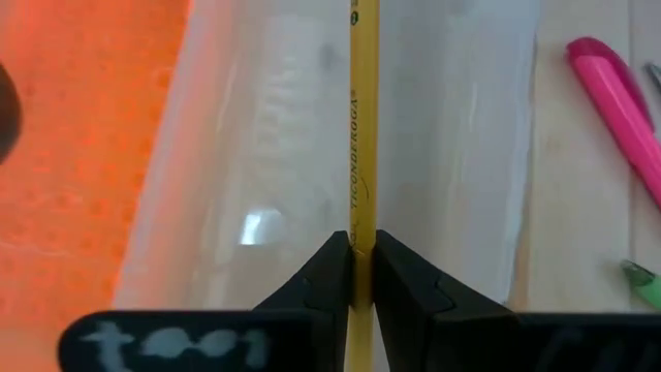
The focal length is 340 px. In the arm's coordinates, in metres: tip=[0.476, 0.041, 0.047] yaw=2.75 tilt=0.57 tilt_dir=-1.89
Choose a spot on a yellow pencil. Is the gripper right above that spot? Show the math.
Yellow pencil: at (360, 146)
Going straight down, the gripper lands at: (360, 252)
Offset right in the image ≈ -0.001 m
Offset up in the image ≈ 0.026 m
Image right, in the arm's axes = (cos(yaw), sin(yaw)) = (cos(2.75), sin(2.75)) = (-0.924, 0.382)
Image up, in the arm's axes = (-sin(yaw), cos(yaw)) = (-0.382, -0.924)
Move = offset right × image right + offset up × image up = -0.001 × (-0.924, 0.382) + 0.026 × (-0.382, -0.924) = (-0.009, -0.024) m
New position = tip + move = (0.476, 0.041) + (-0.009, -0.024) = (0.467, 0.017) m
Distance to move = √((-0.009)² + (-0.024)²) = 0.026 m
Lined up (within 0.02 m)? 0.026 ≥ 0.02, so no
